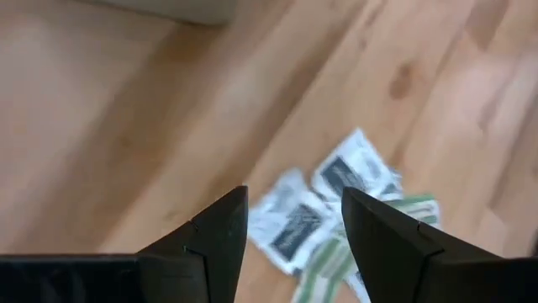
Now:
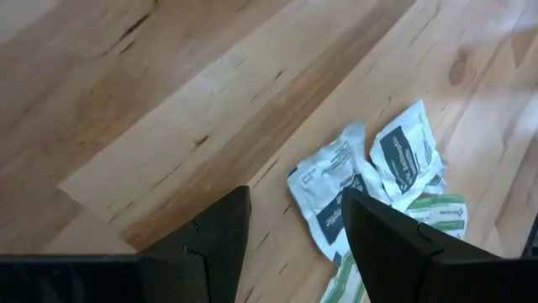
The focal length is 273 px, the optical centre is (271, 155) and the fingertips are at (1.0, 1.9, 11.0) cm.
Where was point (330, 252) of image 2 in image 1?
[290, 269]
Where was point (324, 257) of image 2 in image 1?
[284, 273]
